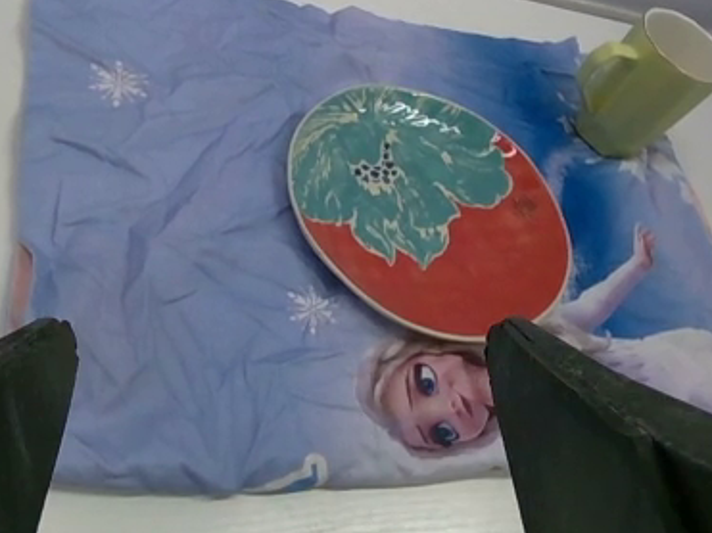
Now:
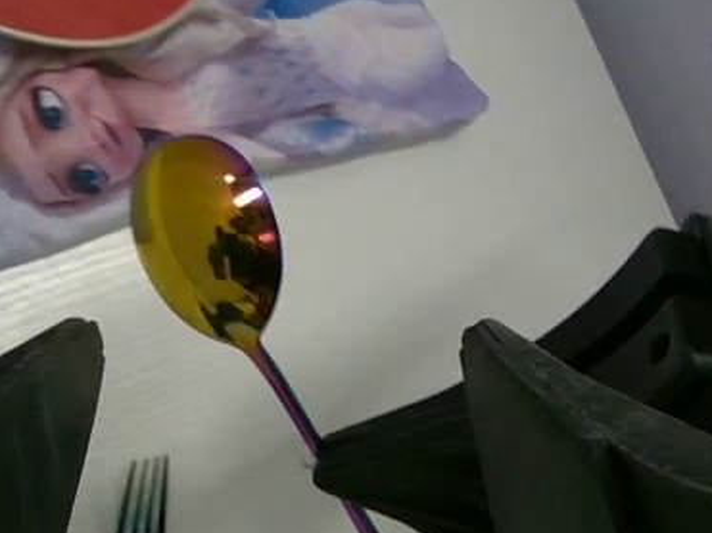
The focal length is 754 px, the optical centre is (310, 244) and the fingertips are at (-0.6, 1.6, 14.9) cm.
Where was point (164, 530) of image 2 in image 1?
out of view
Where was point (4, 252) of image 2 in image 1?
[378, 475]
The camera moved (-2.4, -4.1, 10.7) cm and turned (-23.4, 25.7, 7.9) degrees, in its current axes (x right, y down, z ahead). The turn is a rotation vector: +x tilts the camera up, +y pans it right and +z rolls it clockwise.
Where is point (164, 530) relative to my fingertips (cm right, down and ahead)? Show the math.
Match in image 1: out of view, so can't triangulate
Estimated depth: about 31.0 cm
Right of the camera = (x - centre x) * depth / focal length = (164 - 310) * 31.0 / 754 = -6.0 cm
Down from the camera = (y - centre y) * depth / focal length = (530 - 244) * 31.0 / 754 = 11.8 cm
From the fingertips = (right, down, depth) - fingertips = (-6.0, 11.8, 31.0) - (-0.6, 1.6, 14.9) = (-5.4, 10.2, 16.1) cm
Would the fingertips close on that exact spot? no
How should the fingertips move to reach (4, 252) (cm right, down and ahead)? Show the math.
Match in image 1: (378, 475)
Lens distortion: small
With the camera's turn undone = (378, 475) rotated by (23.4, -25.7, -7.9) degrees = (38, 172)
Disparity in y = 172 - 252 = -80 px
Pixels from centre = 172 - 244 = -72 px
Depth = (focal length * move down - pixels from centre * move ahead) / disparity = (754 * (-4.1) - (-72) * 10.7) / (-80) = (-3091.4 - (-770.4)) / (-80) = -2321 / (-80) = 29.0 cm
Right of the camera = (x - centre x) * depth / focal length = (4 - 310) * 29.0 / 754 = -11.8 cm
Down from the camera = (y - centre y) * depth / focal length = (252 - 244) * 29.0 / 754 = 0.3 cm
From the fingertips = (right, down, depth) - fingertips = (-11.8, 0.3, 29.0) - (-0.6, 1.6, 14.9) = (-11.2, -1.3, 14.1) cm
Would the fingertips close on that exact spot? no
